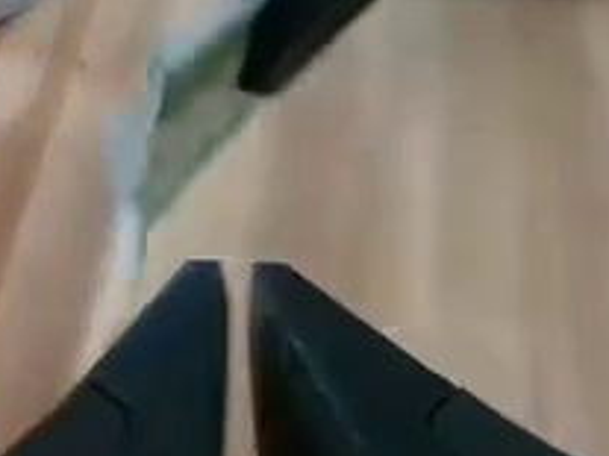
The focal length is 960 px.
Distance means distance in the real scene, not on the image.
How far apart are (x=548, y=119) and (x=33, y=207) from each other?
0.787 ft

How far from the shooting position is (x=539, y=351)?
15.29 inches

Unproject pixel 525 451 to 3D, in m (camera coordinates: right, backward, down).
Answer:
(0.015, -0.069, 0.015)

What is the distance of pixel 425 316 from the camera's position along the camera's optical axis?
39.7 centimetres

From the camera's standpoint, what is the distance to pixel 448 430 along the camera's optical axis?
7.1 cm

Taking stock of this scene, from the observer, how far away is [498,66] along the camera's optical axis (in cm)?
47.9

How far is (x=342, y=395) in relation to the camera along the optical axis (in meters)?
0.076

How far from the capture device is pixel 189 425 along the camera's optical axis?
69mm

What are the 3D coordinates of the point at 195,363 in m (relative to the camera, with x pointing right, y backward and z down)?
(-0.009, -0.080, 0.011)

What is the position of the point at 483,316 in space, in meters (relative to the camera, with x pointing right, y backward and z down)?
(0.069, -0.397, 0.034)

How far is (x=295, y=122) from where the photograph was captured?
0.456 m

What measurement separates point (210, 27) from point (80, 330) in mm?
251

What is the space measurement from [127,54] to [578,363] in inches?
10.10

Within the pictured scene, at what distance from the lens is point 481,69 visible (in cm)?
47.7

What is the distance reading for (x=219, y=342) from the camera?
0.086m

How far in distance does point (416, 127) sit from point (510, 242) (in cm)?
7.3
